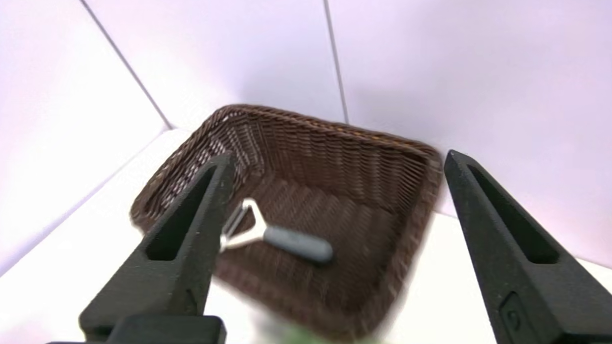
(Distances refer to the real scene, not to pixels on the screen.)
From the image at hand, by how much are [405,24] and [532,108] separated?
117 mm

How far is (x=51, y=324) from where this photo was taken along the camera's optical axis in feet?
1.317

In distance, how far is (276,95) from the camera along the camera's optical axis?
40.9 cm

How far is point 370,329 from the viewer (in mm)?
250

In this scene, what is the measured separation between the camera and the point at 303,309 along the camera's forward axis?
269mm

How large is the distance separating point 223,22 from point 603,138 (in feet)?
1.205

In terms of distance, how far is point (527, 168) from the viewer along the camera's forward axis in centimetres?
28.9

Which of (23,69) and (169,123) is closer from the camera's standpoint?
(23,69)

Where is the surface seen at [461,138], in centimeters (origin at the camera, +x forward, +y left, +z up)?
(30.5, -14.6, 3.1)

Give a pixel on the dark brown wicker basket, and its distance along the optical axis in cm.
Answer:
[308, 158], 43.0 cm

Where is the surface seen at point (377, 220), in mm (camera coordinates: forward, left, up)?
(420, -92, -63)

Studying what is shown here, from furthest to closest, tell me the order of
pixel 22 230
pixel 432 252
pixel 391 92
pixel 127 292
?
pixel 22 230 → pixel 432 252 → pixel 391 92 → pixel 127 292

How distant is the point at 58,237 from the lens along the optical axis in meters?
0.509

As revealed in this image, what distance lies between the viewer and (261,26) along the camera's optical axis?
341mm

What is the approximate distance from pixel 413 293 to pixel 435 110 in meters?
0.198

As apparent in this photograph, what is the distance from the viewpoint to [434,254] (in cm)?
38.1

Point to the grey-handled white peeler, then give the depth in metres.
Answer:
(275, 237), 0.404 metres

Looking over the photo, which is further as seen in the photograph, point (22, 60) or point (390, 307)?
point (22, 60)

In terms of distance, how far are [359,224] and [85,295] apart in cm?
37.0
